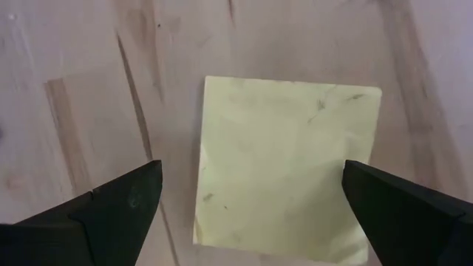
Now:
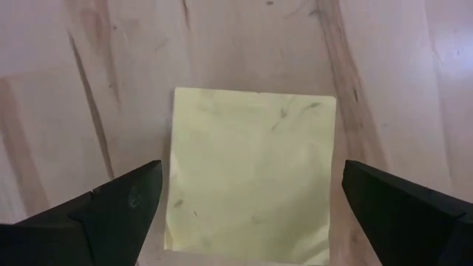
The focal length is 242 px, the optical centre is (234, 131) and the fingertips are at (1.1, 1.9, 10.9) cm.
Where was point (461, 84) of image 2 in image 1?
out of view
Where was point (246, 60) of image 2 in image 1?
[293, 53]
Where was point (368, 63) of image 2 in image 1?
[441, 54]
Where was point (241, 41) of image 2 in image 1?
[288, 33]
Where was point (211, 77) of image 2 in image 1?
[252, 70]
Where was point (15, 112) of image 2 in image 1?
[69, 111]
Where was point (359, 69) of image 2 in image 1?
[429, 61]
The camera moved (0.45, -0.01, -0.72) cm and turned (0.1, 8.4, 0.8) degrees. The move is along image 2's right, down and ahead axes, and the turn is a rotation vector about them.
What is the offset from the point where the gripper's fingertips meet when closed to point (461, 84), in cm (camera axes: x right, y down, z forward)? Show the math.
Match in image 1: out of view, so can't triangulate
Depth ≈ 12.6 cm
Right of the camera ≈ 12.0 cm
Down from the camera ≈ -2.5 cm
From the fingertips = (right, down, depth) - fingertips = (12.0, -2.5, 12.6) - (1.1, 1.9, 10.9) = (10.9, -4.4, 1.7) cm
If I closed now, would that point be between the fingertips? no
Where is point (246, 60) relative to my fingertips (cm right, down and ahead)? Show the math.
Match in image 1: (293, 53)
Lens distortion: small
With the camera's turn undone = (293, 53) rotated by (-0.1, -8.4, -0.8) degrees = (255, 55)
Shift in x = 255 - 246 = 9 px, too small to triangulate
Depth ≈ 11.8 cm
Right of the camera = (x - centre x) * depth / focal length = (246 - 234) * 11.8 / 242 = 0.6 cm
Down from the camera = (y - centre y) * depth / focal length = (60 - 131) * 11.8 / 242 = -3.5 cm
From the fingertips = (right, down, depth) - fingertips = (0.6, -3.5, 11.8) - (1.1, 1.9, 10.9) = (-0.5, -5.4, 0.9) cm
If I closed now, would that point be between the fingertips? no
